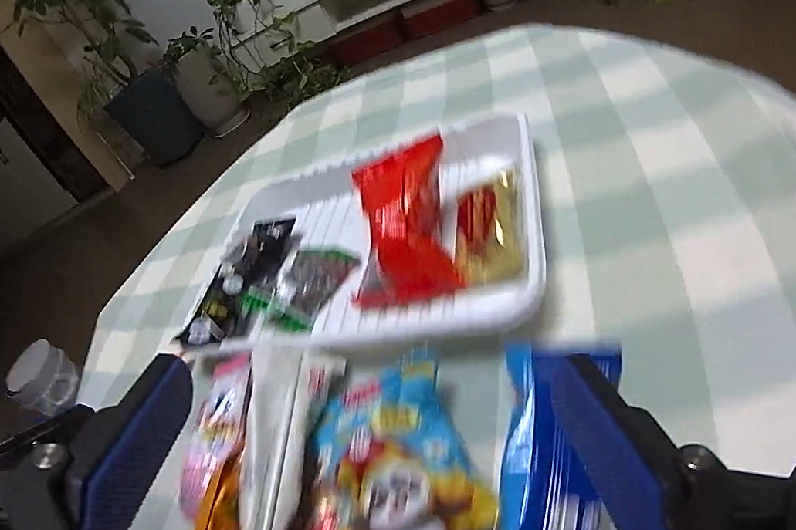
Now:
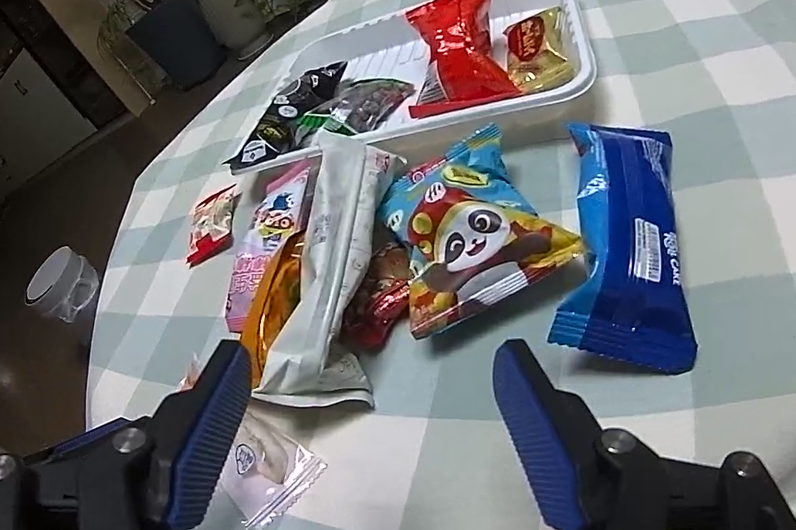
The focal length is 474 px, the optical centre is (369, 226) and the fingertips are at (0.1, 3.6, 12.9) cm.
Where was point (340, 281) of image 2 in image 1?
[270, 526]
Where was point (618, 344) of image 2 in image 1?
out of view
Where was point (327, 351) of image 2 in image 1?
out of view
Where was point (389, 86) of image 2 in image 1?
[334, 258]
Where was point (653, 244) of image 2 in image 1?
[568, 523]
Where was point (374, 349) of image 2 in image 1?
out of view
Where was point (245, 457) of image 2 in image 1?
out of view
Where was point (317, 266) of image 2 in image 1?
[248, 512]
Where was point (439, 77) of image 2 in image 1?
[380, 266]
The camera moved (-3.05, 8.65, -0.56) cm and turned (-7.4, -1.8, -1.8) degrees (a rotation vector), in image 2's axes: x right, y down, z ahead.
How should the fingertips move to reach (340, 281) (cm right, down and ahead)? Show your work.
Same point in image 1: (270, 526)
Lens distortion: too large to triangulate
Estimated depth: about 20.0 cm
Right of the camera = (x - centre x) * depth / focal length = (340 - 369) * 20.0 / 474 = -1.2 cm
Down from the camera = (y - centre y) * depth / focal length = (281 - 226) * 20.0 / 474 = 2.3 cm
From the fingertips = (right, down, depth) - fingertips = (-1.2, 2.3, 20.0) - (0.1, 3.6, 12.9) = (-1.3, -1.3, 7.1) cm
If I closed now, would that point be between the fingertips? no
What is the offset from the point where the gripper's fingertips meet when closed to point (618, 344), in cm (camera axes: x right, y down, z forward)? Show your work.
Same point in image 1: out of view, so can't triangulate
Estimated depth: about 14.5 cm
Right of the camera: about 8.6 cm
Down from the camera: about 4.1 cm
From the fingertips = (right, down, depth) - fingertips = (8.6, 4.1, 14.5) - (0.1, 3.6, 12.9) = (8.5, 0.5, 1.6) cm
If I closed now, would that point be between the fingertips? no
